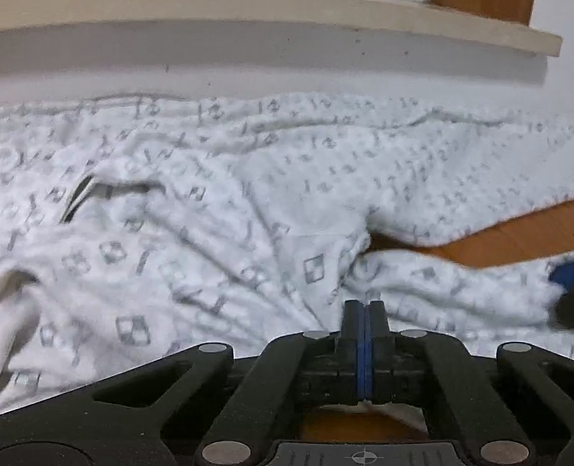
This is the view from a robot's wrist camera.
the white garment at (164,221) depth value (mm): 215
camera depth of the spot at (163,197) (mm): 227
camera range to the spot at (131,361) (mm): 149
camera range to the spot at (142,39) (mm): 378
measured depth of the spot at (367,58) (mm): 447
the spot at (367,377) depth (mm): 100
